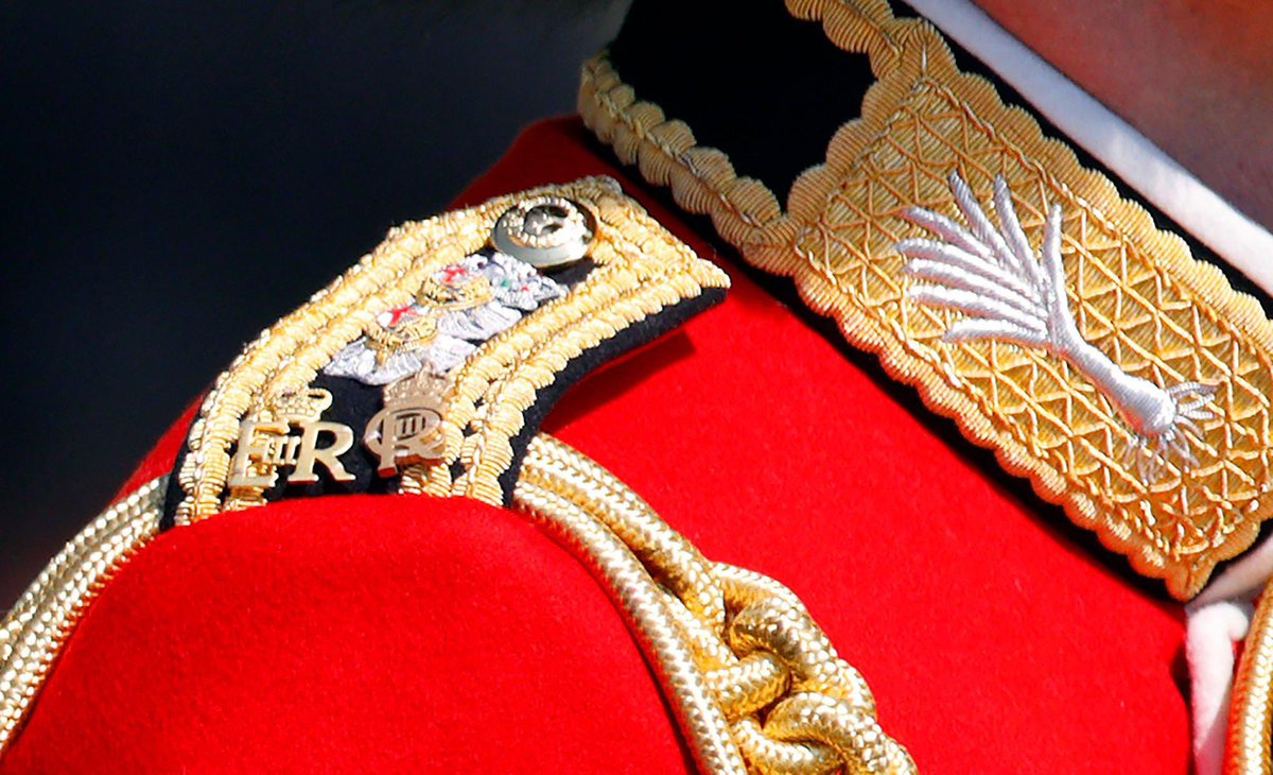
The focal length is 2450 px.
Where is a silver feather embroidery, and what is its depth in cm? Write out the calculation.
Pixel: (1042, 315)
Edges: (909, 208), (1195, 458)
Span in the image = sqrt((1195 - 909)**2 + (458 - 208)**2) = 380 px
Physical span ~ 6.6 cm
Depth = focal length * physical span / span in the image = 2450 * 6.6 / 380 = 42.6 cm
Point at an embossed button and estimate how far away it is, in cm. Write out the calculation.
Pixel: (545, 233)
Edges: (491, 235), (594, 229)
Span in the image = sqrt((594 - 491)**2 + (235 - 229)**2) = 103 px
Physical span ~ 1.8 cm
Depth = focal length * physical span / span in the image = 2450 * 1.8 / 103 = 42.8 cm
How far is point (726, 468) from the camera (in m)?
0.424
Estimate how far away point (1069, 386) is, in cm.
42.8
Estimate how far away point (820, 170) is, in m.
0.440
